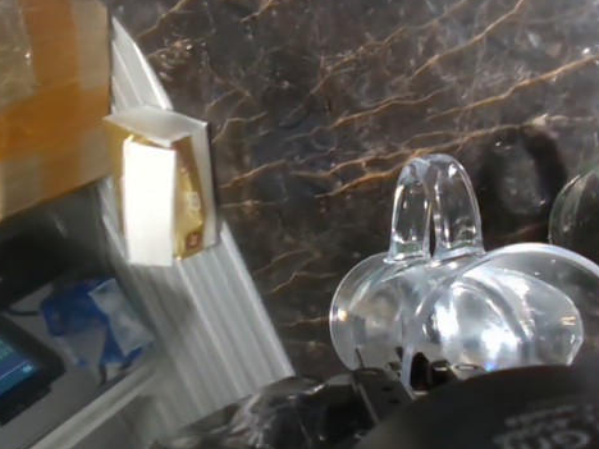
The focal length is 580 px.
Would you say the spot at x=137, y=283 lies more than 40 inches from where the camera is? No.
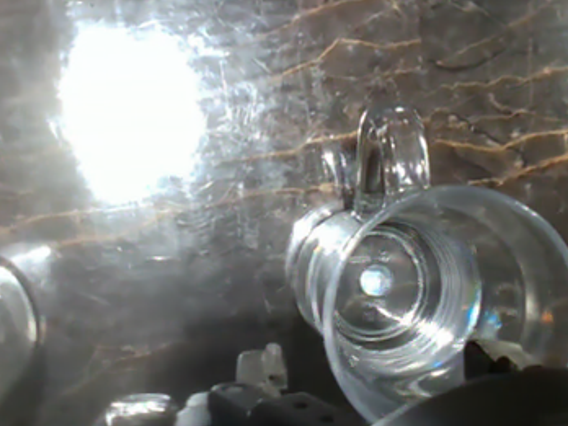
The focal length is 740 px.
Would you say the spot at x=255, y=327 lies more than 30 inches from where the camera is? No.
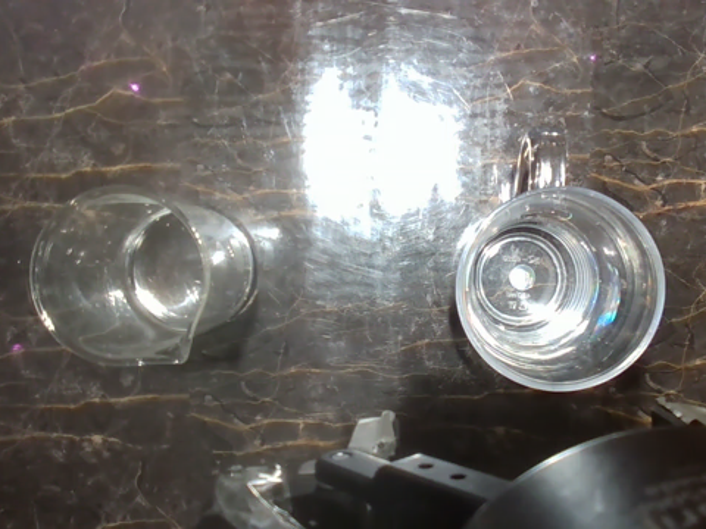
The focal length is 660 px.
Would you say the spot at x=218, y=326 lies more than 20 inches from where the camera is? No.
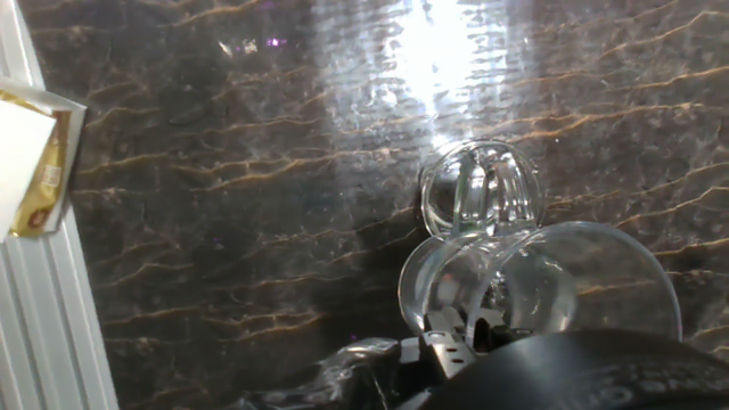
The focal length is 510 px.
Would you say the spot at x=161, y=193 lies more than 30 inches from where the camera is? No.
